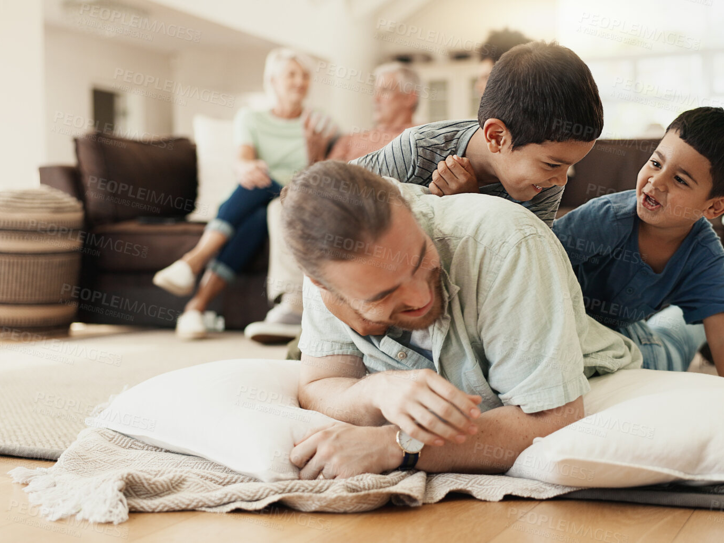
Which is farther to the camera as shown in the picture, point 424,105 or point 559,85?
point 424,105

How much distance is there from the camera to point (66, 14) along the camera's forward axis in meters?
7.02

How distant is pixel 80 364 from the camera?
2.46 meters

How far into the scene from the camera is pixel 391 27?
30.2ft

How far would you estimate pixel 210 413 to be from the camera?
4.08 feet

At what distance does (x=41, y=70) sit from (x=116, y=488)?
5.07 meters

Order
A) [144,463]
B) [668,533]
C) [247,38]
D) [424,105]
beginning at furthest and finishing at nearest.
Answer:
[424,105] → [247,38] → [144,463] → [668,533]

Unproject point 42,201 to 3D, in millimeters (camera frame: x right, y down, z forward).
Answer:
(-1232, -272, 3134)

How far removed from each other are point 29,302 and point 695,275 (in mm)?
2462

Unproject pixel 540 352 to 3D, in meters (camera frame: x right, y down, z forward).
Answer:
(0.24, 0.11, 1.09)

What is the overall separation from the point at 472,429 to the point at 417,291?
0.19 m

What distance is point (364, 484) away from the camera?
41.9 inches

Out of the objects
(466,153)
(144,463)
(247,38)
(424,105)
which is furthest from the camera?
(424,105)

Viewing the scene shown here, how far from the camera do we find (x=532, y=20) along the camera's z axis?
8.62m

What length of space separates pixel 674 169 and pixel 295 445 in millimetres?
900

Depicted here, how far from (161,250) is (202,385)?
2.14 meters

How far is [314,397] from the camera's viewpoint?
1274mm

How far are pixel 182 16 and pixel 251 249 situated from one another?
13.3 ft

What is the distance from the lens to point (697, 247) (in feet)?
5.36

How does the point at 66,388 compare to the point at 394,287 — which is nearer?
the point at 394,287

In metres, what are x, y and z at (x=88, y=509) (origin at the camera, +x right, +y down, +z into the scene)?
(-0.35, 0.30, 1.03)

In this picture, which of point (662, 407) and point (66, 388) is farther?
point (66, 388)

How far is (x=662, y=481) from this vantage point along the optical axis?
1097 mm
